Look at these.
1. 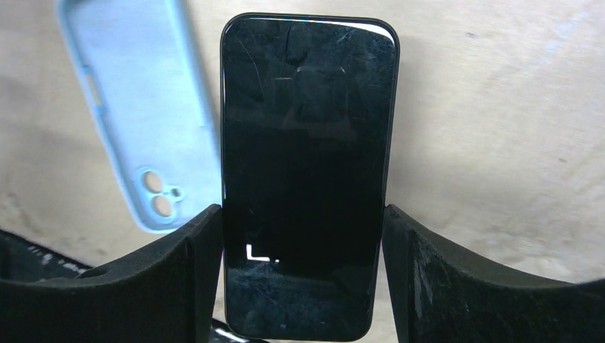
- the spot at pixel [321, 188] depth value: 13.8 centimeters
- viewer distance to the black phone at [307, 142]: 13.5 centimeters
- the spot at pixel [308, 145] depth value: 13.5 centimeters
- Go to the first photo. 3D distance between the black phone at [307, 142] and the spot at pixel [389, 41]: 5.0 centimeters
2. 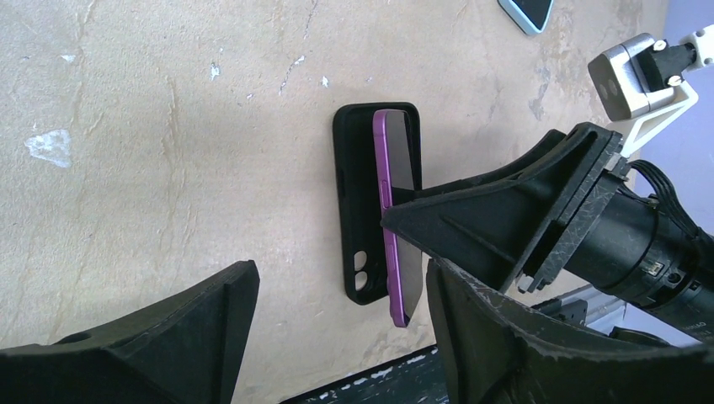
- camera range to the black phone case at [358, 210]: 26.7 centimeters
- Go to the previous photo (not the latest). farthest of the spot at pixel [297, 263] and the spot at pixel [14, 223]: the spot at pixel [14, 223]
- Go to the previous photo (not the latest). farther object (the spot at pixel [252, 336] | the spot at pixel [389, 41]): the spot at pixel [252, 336]
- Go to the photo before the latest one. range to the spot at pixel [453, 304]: 7.5 centimeters
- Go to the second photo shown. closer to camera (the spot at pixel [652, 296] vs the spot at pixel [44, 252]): the spot at pixel [44, 252]
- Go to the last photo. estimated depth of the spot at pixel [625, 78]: 19.3 centimeters
